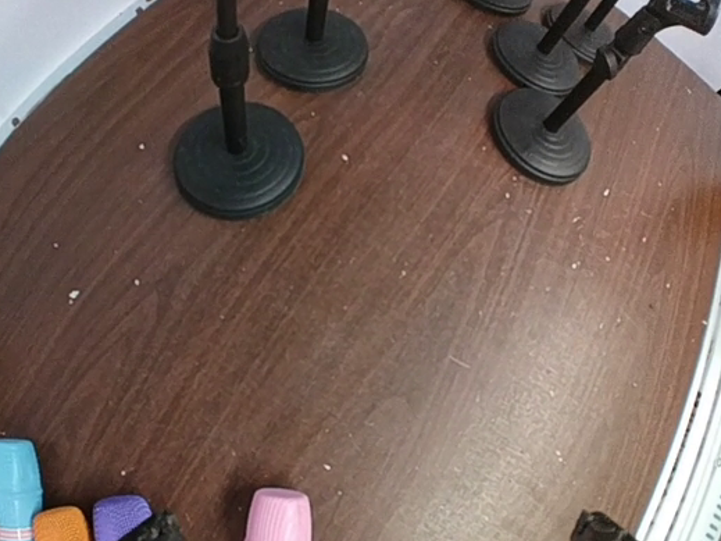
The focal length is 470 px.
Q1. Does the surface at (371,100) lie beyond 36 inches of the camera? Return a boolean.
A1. false

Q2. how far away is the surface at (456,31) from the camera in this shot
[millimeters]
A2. Maybe 475 millimeters.

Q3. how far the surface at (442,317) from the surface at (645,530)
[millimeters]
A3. It's about 289 millimeters.

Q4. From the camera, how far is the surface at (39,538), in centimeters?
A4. Estimated at 22.6 centimeters.

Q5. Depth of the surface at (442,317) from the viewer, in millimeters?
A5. It's about 366 millimeters away.

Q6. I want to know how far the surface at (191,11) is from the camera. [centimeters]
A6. The camera is 42.8 centimeters from the surface at (191,11).

